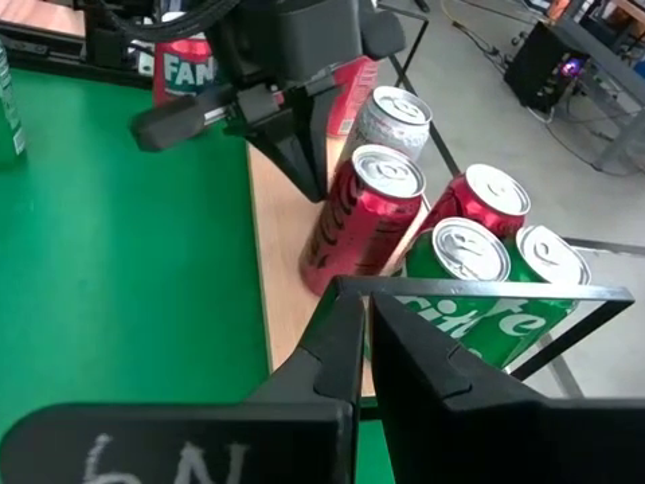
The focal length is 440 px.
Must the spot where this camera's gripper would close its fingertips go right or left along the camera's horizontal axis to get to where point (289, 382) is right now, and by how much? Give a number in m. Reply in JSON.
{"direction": "left", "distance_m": 0.017}

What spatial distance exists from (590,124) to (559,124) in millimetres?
254

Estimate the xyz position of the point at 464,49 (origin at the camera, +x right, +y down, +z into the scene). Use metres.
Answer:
(1.185, -1.611, 3.582)

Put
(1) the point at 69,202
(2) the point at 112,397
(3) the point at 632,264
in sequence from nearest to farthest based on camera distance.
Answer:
1. (2) the point at 112,397
2. (1) the point at 69,202
3. (3) the point at 632,264

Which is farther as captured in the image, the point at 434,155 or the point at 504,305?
the point at 434,155

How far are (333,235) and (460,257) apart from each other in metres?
0.096

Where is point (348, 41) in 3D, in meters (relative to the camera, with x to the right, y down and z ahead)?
(0.013, -0.103, 0.221)

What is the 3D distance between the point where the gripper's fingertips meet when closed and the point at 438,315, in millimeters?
160

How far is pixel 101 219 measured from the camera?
1.312ft

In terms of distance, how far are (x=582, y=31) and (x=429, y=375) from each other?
3575mm

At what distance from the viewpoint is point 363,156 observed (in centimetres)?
29.9

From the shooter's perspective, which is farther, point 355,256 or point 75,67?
point 75,67

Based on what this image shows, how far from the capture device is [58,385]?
0.300 meters

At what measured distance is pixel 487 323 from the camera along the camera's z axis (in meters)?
0.296

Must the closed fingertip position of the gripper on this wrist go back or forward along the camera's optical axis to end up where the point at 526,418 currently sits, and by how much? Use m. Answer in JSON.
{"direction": "back", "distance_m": 0.070}

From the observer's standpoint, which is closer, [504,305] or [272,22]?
[272,22]

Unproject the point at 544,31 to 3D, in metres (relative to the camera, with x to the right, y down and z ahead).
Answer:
(1.546, -1.461, 2.954)

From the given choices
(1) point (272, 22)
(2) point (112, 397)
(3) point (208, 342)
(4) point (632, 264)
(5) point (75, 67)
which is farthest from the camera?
(4) point (632, 264)

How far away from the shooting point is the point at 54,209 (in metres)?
0.393

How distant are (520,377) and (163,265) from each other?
1.033 feet

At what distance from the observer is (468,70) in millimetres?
3289

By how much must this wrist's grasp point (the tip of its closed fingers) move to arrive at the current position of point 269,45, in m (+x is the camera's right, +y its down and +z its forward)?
(-0.040, -0.119, 0.115)

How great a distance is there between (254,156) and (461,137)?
7.605ft

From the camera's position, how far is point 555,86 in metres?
2.986

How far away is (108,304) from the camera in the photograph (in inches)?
13.72

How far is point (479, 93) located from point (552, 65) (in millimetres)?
502

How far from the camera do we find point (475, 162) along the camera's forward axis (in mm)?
2390
